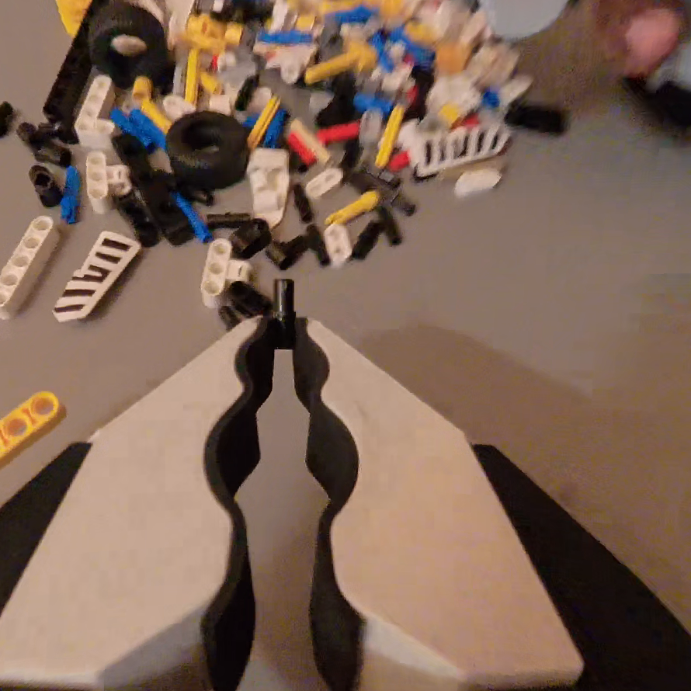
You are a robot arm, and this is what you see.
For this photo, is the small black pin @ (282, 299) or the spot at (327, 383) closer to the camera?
The spot at (327, 383).
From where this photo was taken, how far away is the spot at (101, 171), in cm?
22.6 cm.
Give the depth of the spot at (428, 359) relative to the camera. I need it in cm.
20.9 cm.
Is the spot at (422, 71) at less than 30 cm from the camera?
Yes.
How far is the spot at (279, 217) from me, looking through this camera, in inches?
9.0 in.
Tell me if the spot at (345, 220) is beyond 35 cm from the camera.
No.
